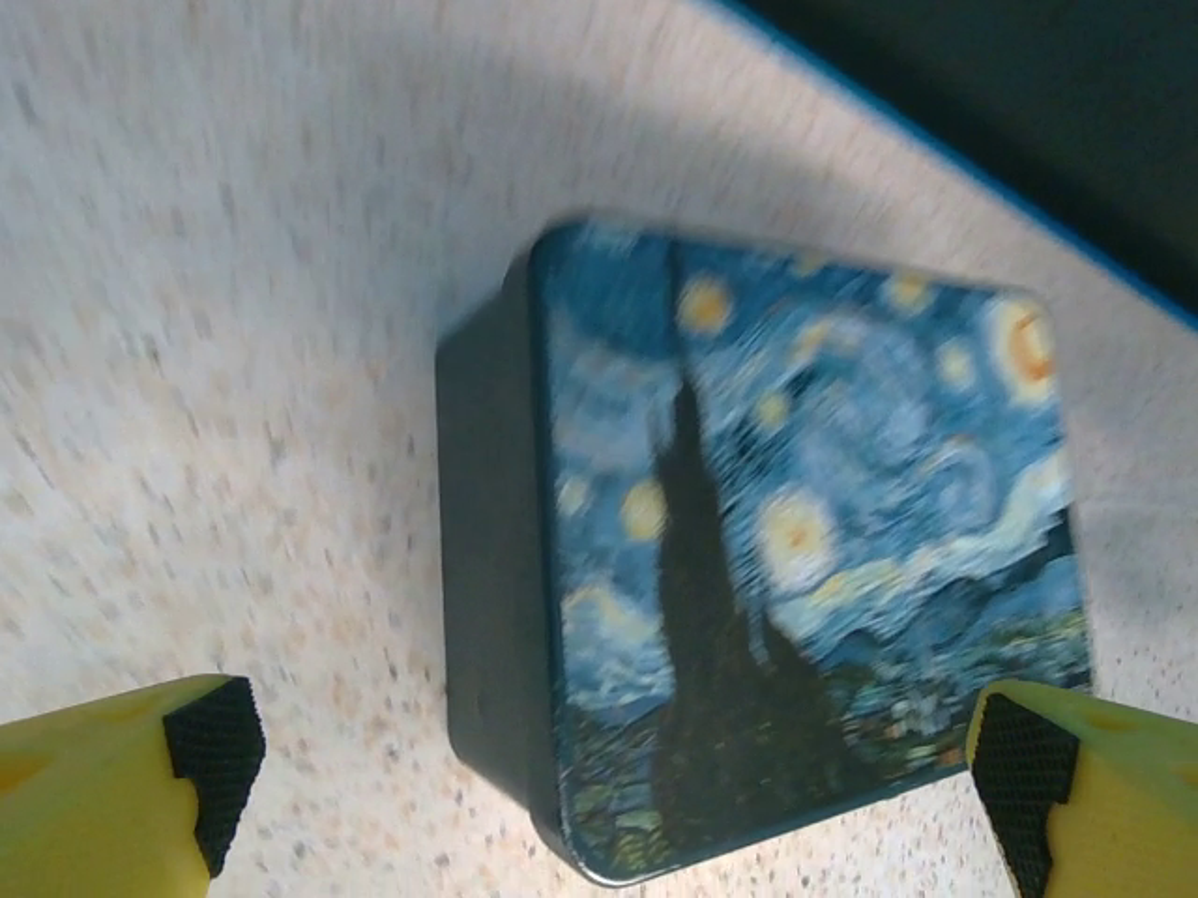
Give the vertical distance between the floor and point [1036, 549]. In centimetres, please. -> 7.5 cm
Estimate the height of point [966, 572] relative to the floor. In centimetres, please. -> 7.5 cm
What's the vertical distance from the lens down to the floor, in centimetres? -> 19.8 cm
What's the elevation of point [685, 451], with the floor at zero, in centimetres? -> 7.5 cm
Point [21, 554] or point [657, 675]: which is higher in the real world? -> Point [657, 675]
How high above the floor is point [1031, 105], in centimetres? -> 3.1 cm
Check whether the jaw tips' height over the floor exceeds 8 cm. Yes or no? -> Yes
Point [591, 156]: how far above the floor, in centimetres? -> 0.0 cm
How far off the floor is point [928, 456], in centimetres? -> 7.6 cm
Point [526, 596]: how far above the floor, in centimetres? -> 6.5 cm
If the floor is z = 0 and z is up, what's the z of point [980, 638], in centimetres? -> 7.5 cm
